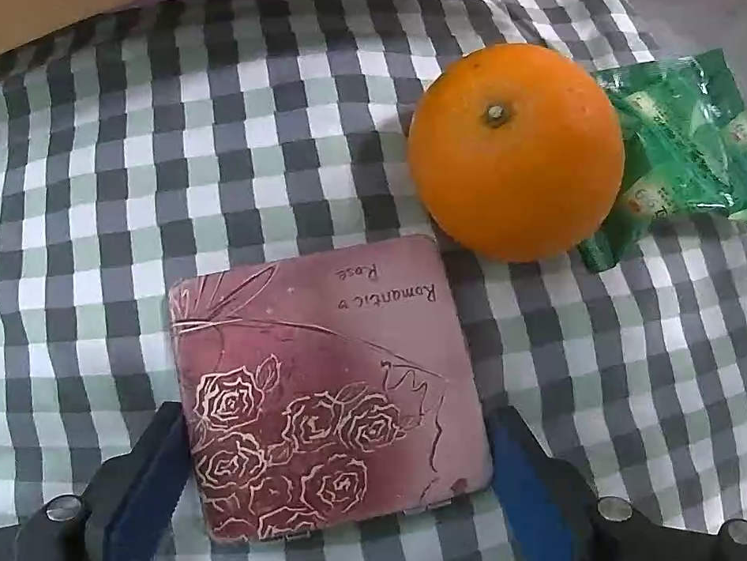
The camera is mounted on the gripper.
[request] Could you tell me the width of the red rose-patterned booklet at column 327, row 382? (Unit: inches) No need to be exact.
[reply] roughly 3 in
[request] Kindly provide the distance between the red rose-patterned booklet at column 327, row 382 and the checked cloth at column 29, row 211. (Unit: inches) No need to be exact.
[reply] roughly 5 in
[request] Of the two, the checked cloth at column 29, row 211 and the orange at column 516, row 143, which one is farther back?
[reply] the checked cloth
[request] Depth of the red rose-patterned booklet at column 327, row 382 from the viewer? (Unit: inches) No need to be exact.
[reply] roughly 5 in
